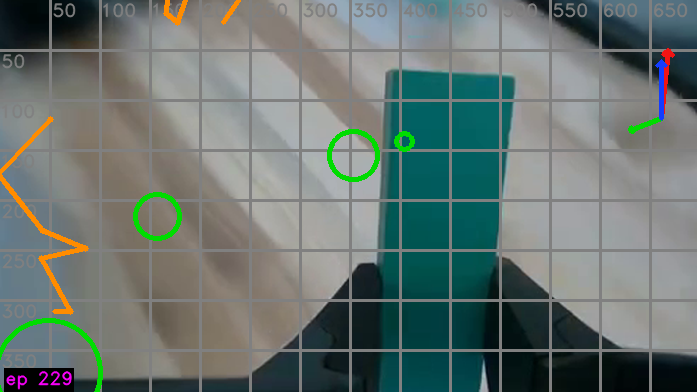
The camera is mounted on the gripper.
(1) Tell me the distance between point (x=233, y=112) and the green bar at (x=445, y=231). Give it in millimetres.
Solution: 285
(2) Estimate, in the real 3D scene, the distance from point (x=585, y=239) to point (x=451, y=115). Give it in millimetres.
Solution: 237
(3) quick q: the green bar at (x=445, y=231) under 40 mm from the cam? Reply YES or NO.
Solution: NO
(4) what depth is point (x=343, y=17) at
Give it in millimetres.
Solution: 409
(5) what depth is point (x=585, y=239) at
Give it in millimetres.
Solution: 280
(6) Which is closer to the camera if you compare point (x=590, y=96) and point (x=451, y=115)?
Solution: point (x=451, y=115)
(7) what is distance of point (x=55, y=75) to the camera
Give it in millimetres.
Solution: 372
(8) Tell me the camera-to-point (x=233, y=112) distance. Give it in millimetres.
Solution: 347
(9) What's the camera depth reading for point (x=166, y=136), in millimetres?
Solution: 334
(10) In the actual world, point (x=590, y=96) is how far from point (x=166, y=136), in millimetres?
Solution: 323
